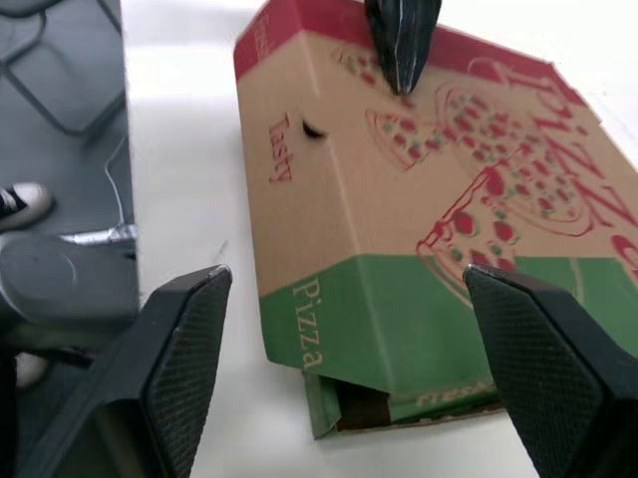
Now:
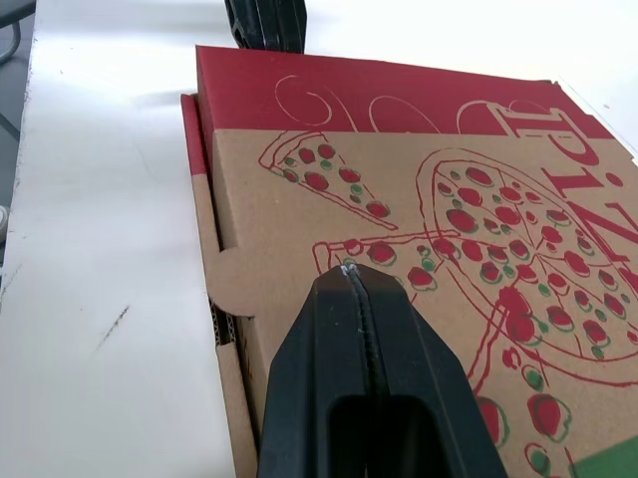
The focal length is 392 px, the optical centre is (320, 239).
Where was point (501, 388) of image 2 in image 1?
[477, 212]
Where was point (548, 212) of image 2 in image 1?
[527, 136]
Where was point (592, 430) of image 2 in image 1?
[533, 246]
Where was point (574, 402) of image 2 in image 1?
[524, 232]
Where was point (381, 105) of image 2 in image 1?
hidden
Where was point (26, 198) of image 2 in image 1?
[135, 123]
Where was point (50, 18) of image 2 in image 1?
out of view
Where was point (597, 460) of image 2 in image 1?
[533, 259]
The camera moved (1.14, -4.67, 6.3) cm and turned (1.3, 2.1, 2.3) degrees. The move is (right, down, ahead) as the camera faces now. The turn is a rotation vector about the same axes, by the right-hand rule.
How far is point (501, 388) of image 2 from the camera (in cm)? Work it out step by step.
In image 1: (477, 212)
Lens distortion: small
With the camera's turn undone = (477, 212) rotated by (-1.3, -2.1, -2.3) degrees = (459, 215)
Shift in y = 215 - 388 = -173 px
Pixels from centre = 215 - 239 = -24 px
Depth = (focal length · move down - pixels from centre · move ahead) / shift = (392 · (-4.67) - (-24) · 6.3) / (-173) = (-1830.64 - (-151.2)) / (-173) = -1679.44 / (-173) = 9.7 cm
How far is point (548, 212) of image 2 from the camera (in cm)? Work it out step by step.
In image 1: (527, 136)
Lens distortion: small
With the camera's turn undone = (527, 136) rotated by (-1.3, -2.1, -2.3) degrees = (504, 139)
Shift in y = 139 - 212 = -73 px
Pixels from centre = 139 - 239 = -100 px
Depth = (focal length · move down - pixels from centre · move ahead) / shift = (392 · (-4.67) - (-100) · 6.3) / (-73) = (-1830.64 - (-630)) / (-73) = -1200.64 / (-73) = 16.4 cm
